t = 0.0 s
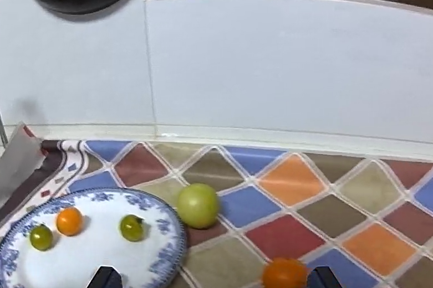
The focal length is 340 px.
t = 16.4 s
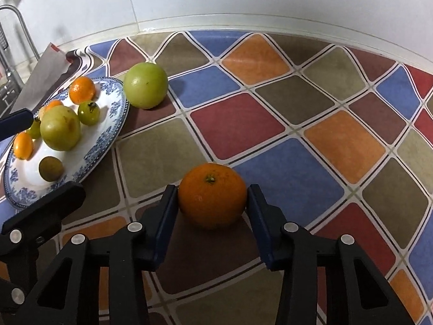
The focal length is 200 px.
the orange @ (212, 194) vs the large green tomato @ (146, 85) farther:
the large green tomato
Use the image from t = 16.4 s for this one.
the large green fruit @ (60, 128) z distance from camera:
0.15m
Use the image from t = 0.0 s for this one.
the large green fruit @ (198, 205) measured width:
0.05m
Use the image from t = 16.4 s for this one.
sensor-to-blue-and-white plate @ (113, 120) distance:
0.19m
